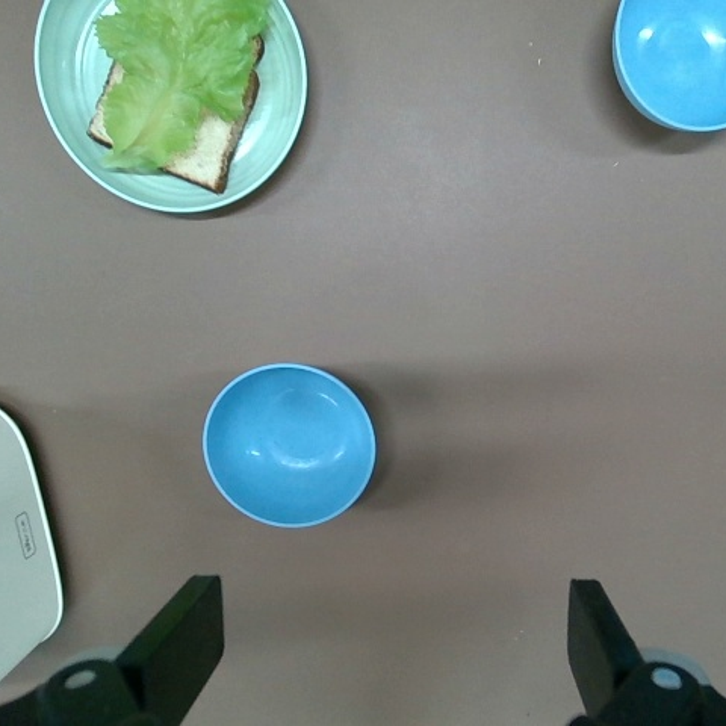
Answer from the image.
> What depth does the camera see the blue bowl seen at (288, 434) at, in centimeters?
50.0cm
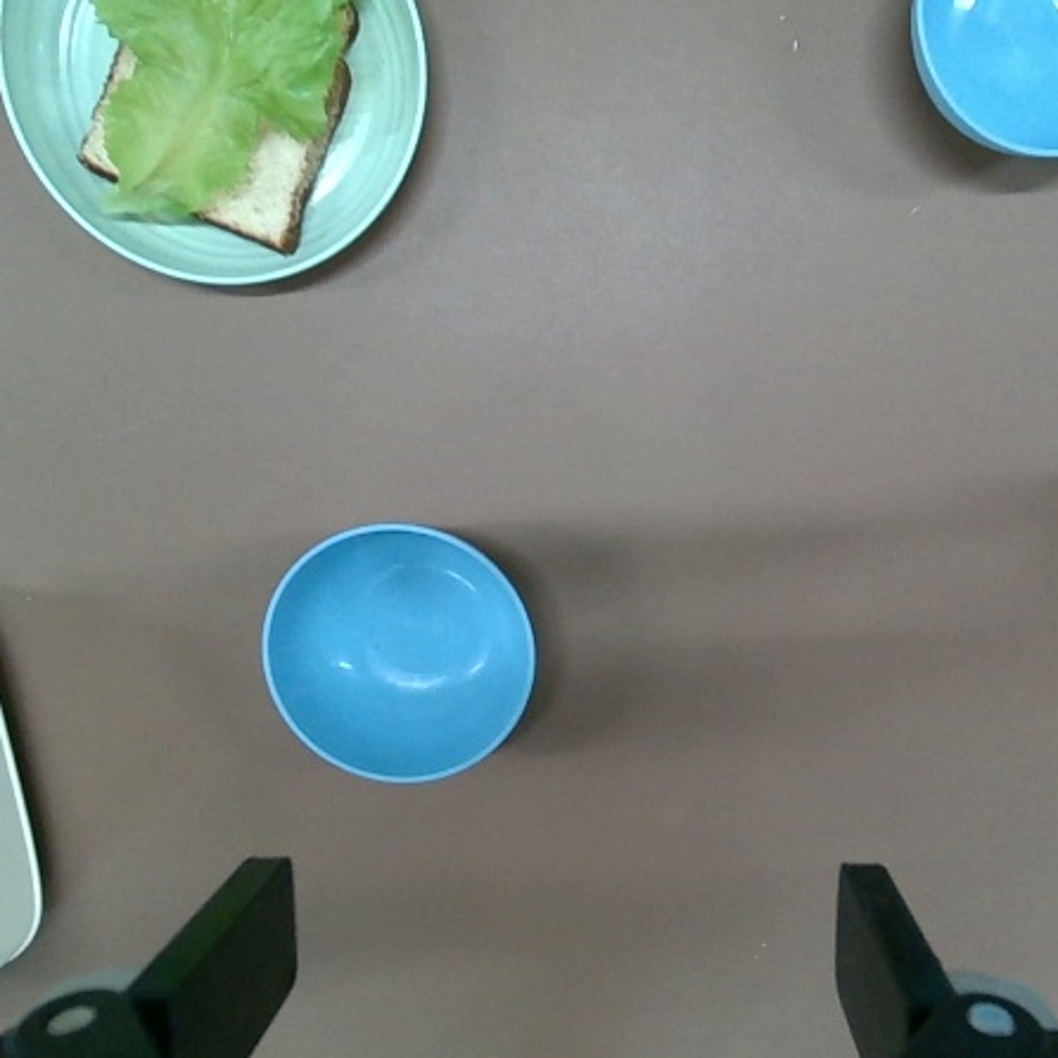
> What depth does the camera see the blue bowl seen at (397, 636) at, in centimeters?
49.7cm
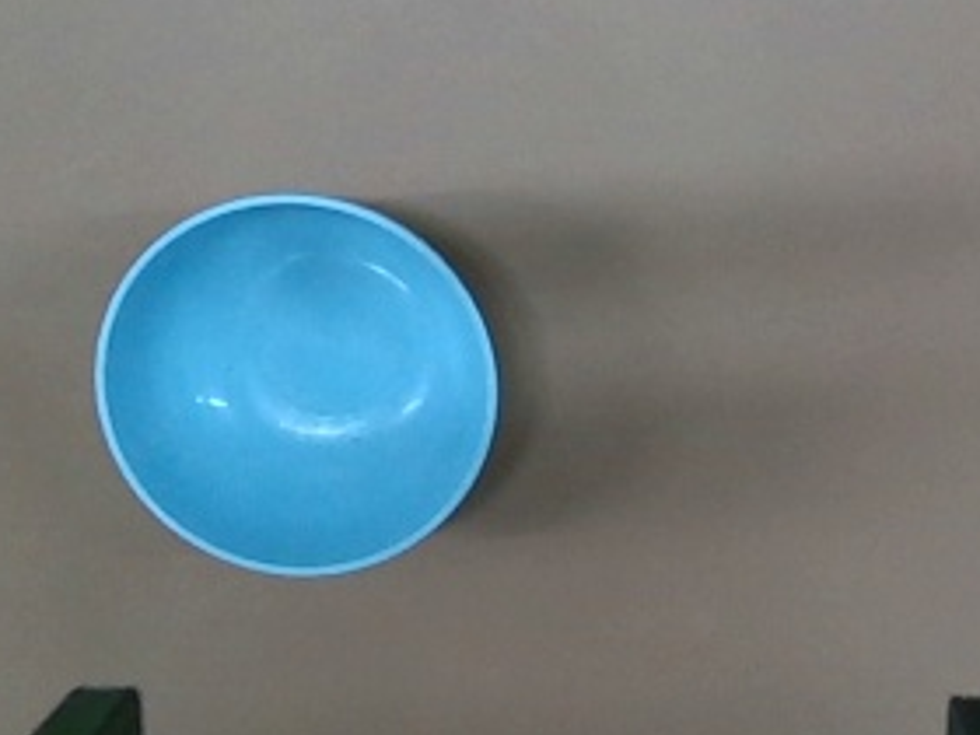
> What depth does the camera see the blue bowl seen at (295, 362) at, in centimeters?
49.7cm
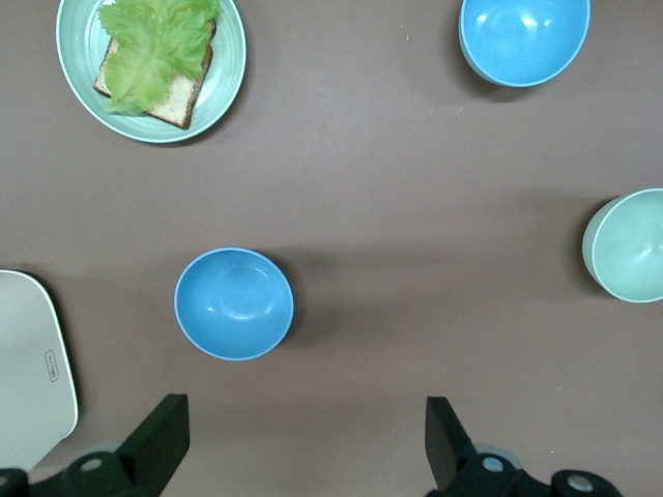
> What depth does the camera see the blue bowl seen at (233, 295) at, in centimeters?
49.5cm
